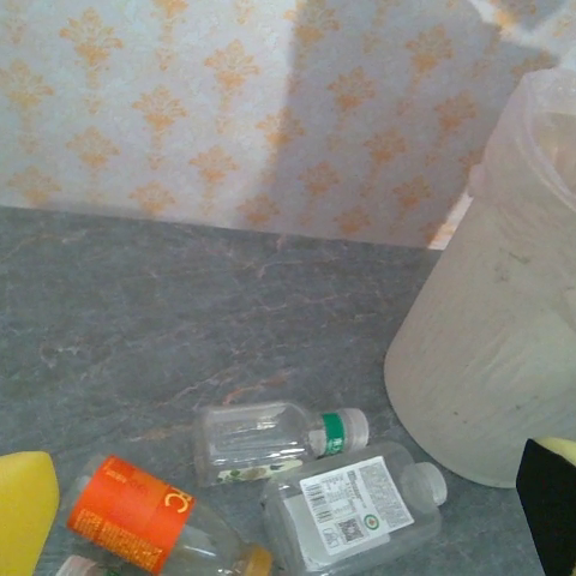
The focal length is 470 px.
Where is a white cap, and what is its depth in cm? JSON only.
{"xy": [427, 471], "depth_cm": 43.2}
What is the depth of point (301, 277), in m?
0.640
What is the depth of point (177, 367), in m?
0.494
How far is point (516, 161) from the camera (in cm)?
33.6
